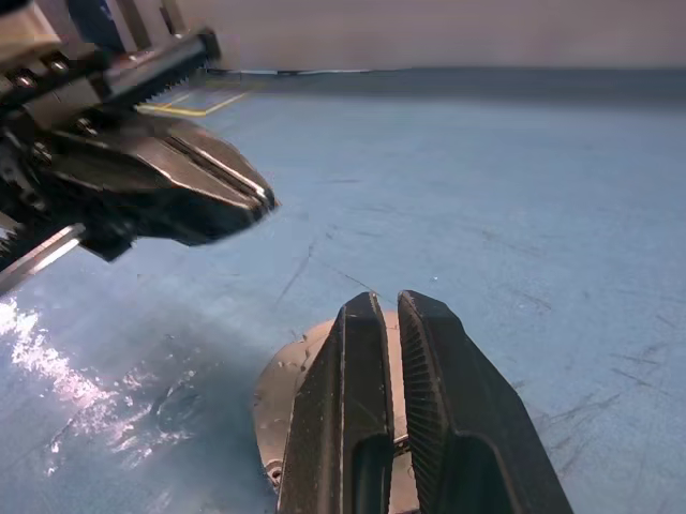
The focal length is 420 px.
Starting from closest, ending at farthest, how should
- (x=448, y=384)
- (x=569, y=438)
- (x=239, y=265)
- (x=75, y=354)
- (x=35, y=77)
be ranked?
(x=448, y=384), (x=35, y=77), (x=569, y=438), (x=75, y=354), (x=239, y=265)

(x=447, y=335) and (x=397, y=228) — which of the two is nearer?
(x=447, y=335)

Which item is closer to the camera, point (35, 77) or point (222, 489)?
point (35, 77)

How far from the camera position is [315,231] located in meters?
0.342

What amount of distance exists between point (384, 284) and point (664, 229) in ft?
0.594

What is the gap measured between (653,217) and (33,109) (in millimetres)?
335

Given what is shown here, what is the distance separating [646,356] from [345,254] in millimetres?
186

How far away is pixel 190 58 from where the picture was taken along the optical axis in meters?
0.151

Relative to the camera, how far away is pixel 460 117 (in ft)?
1.528

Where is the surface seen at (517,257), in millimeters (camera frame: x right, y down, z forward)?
(116, 0, 273)

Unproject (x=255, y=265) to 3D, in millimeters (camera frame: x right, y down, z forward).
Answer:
(-62, 6, 322)

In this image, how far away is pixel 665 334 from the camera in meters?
0.209

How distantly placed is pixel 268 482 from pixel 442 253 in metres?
0.179

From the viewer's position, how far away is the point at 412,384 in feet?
0.253

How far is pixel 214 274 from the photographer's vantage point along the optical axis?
32.4 cm

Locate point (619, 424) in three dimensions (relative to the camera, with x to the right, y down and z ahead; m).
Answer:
(0.119, 0.071, 0.178)

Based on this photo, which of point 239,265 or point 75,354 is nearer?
point 75,354

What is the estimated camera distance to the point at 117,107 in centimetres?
12.9

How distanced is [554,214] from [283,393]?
0.236m

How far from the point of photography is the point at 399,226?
1.068 ft

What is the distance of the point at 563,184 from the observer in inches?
12.89

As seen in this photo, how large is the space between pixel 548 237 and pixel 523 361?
0.109 m

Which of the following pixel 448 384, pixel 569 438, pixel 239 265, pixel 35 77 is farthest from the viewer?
pixel 239 265
